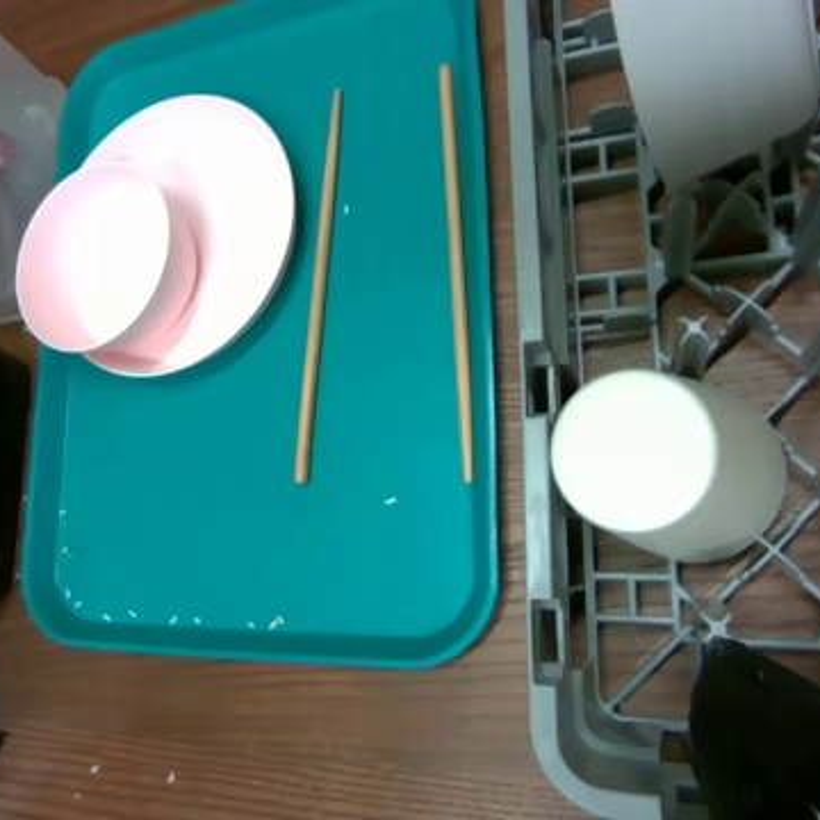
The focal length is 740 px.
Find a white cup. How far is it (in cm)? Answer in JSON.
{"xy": [720, 55], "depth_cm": 21.2}
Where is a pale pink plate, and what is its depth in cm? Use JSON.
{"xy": [194, 140], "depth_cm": 47.6}
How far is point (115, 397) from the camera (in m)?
0.481
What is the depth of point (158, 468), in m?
0.457
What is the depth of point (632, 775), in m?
0.250
